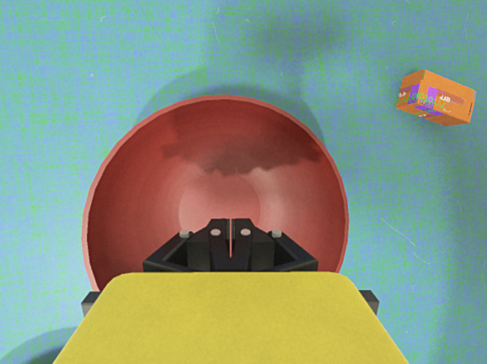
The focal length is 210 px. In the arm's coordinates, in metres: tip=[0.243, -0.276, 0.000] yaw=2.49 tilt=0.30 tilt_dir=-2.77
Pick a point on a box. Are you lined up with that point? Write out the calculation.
Box: at (436, 98)
Spot straight below the gripper: (219, 211)
Offset right in the image ≈ 0.201 m
Offset up in the image ≈ 0.102 m
Image right, in the arm's axes = (cos(yaw), sin(yaw)) = (cos(2.49), sin(2.49)) = (-0.795, 0.606)
Image up, in the arm's axes = (-sin(yaw), cos(yaw)) = (-0.606, -0.795)
Move = offset right * image right + offset up * image up = 0.201 * (-0.795, 0.606) + 0.102 * (-0.606, -0.795) = (-0.222, 0.041) m
Goal = tip + move = (0.243, -0.276) + (-0.222, 0.041) = (0.021, -0.235) m
Distance to move = sqrt((-0.222)^2 + 0.041^2) = 0.226 m
Lined up (within 0.02 m)? 0.226 >= 0.02, so no
